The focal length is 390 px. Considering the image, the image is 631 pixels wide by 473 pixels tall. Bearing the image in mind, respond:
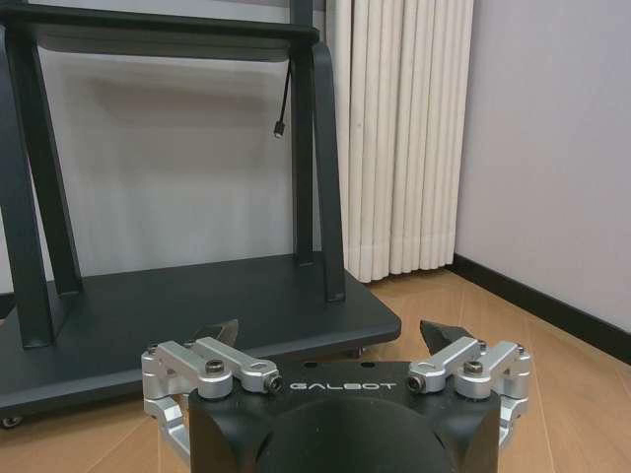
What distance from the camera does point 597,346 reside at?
0.785 m

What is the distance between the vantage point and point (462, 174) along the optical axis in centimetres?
107.6

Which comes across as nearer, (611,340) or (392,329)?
(392,329)

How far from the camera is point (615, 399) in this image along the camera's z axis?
0.645 meters

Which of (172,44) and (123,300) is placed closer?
(172,44)

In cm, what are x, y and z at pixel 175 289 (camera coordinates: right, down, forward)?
(-29.7, 10.7, 83.7)

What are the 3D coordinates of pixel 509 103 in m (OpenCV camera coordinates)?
(0.470, -0.324, 0.908)

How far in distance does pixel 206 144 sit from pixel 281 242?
0.331m

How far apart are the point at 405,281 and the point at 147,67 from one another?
0.842 meters

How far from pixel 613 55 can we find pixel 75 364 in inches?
41.89

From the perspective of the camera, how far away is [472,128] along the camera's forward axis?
1.020 metres

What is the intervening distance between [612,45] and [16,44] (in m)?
1.042

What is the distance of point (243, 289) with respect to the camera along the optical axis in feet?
2.750

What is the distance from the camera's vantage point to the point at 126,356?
0.606 meters

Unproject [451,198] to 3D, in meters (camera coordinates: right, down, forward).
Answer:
(0.386, -0.115, 1.064)

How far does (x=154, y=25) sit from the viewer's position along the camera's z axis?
580 millimetres

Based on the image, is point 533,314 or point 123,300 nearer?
point 123,300

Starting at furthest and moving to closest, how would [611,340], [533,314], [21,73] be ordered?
1. [533,314]
2. [611,340]
3. [21,73]

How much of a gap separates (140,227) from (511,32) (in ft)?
3.233

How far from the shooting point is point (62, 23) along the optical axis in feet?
1.798

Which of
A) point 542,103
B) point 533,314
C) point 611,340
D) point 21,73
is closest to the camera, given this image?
point 21,73

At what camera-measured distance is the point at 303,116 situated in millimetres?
858

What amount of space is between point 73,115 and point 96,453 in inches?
26.46
